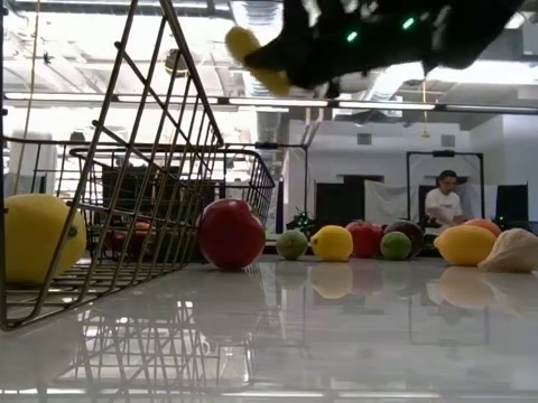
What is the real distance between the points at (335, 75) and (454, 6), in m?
0.138
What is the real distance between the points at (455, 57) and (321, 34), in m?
0.151
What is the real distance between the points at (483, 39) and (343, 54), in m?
0.140
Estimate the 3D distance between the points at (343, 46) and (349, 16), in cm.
3.5
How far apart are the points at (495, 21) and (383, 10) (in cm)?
11.7
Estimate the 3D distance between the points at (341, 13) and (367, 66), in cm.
6.4
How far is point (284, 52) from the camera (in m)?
0.368
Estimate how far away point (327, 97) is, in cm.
51.4
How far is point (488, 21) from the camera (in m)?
0.365
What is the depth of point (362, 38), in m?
0.398
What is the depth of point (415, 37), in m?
0.382
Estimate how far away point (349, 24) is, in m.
0.409
